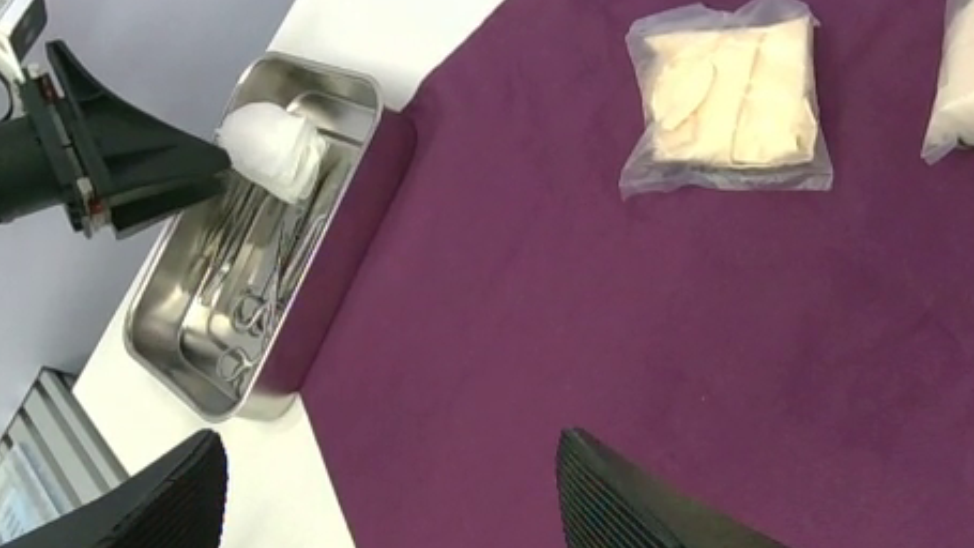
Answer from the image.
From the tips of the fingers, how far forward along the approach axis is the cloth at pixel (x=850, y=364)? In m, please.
0.137

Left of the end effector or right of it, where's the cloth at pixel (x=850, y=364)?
right

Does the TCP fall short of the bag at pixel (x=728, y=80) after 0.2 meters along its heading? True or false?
true

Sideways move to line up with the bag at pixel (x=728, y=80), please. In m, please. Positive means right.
+0.156

